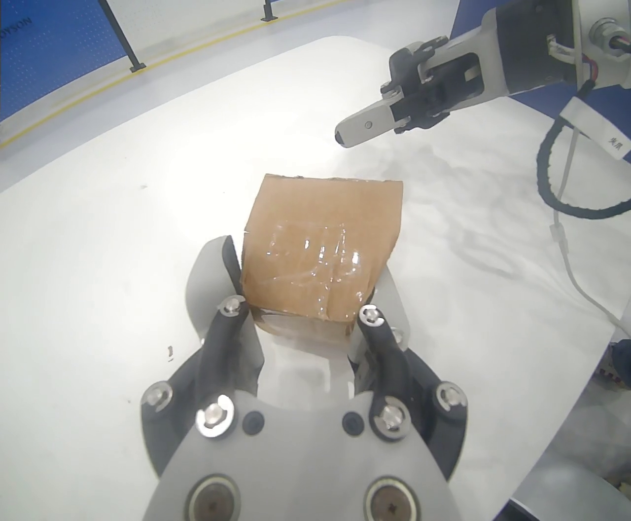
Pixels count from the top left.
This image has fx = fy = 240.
Question: depth from camera for the carton @ column 321, row 238
Answer in cm.
Answer: About 11.5 cm.

Question: Depth of the spot at pixel column 226, row 141 from the viewer? Answer in cm.
Answer: About 31.1 cm.

Question: How far from the camera would you say the spot at pixel column 244, row 80 is? Answer in cm.
Answer: About 39.3 cm.

Question: Depth estimate for the spot at pixel column 467, row 372, please. Answer in cm.
Answer: About 15.8 cm.

Question: Let me know the depth of the spot at pixel column 445, row 250. Answer in cm.
Answer: About 20.5 cm.

Question: Depth of the spot at pixel column 436, row 387 from the viewer? Answer in cm.
Answer: About 7.2 cm.

